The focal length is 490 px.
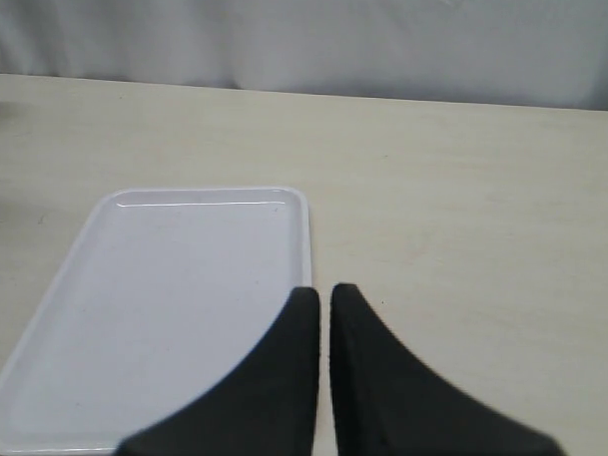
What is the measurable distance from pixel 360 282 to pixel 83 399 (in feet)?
0.683

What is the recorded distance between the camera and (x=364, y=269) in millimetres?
405

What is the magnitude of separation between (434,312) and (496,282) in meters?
0.064

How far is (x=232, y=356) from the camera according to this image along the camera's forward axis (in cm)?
33.7

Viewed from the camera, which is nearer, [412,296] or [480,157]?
[412,296]

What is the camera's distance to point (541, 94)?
65.5cm

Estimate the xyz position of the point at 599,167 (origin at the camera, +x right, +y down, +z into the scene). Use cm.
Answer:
(32.1, -6.6, 53.6)

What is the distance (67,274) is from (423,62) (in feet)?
1.677

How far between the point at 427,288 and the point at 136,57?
0.555 metres

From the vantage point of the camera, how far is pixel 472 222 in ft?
1.500

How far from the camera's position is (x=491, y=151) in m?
0.562

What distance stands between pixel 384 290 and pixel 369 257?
1.53 inches

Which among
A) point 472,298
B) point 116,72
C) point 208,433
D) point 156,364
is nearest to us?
point 208,433

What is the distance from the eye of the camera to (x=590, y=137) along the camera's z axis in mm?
589

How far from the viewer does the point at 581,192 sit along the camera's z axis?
1.631 feet

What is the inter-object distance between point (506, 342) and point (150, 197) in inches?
13.17

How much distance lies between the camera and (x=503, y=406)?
31.1 cm

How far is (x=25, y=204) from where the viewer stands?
0.478 metres

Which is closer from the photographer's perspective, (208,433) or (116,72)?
(208,433)

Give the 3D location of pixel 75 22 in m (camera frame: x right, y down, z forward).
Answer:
(-0.323, -0.291, 0.693)

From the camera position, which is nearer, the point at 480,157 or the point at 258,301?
the point at 258,301

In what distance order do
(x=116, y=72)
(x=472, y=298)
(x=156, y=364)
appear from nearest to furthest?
(x=156, y=364) < (x=472, y=298) < (x=116, y=72)

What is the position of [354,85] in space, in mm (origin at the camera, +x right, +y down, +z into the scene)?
(73, -204, 694)
